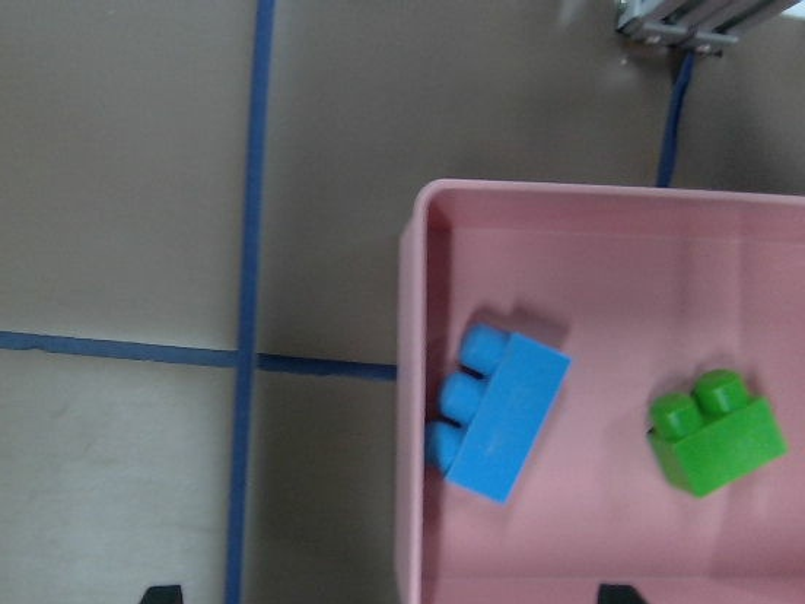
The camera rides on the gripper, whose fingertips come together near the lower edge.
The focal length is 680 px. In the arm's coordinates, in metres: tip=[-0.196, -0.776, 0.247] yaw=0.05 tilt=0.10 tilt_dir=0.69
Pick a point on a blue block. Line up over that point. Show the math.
Blue block: at (495, 404)
Spot straight below the gripper: (332, 425)
Offset right in the image ≈ 0.092 m
Offset up in the image ≈ 0.014 m
Image right, in the arm's axes = (cos(yaw), sin(yaw)) = (cos(0.05), sin(0.05)) = (0.999, 0.050)
Image up, in the arm's axes = (-sin(yaw), cos(yaw)) = (-0.050, 0.999)
Move = offset right · image right + offset up · image up = 0.092 · (0.999, 0.050) + 0.014 · (-0.050, 0.999) = (0.091, 0.019) m
Target = tip + move = (-0.196, -0.776) + (0.091, 0.019) = (-0.105, -0.757) m
Distance to move = √(0.091² + 0.019²) = 0.093 m
Already lined up (within 0.02 m)? 0.093 ≥ 0.02, so no
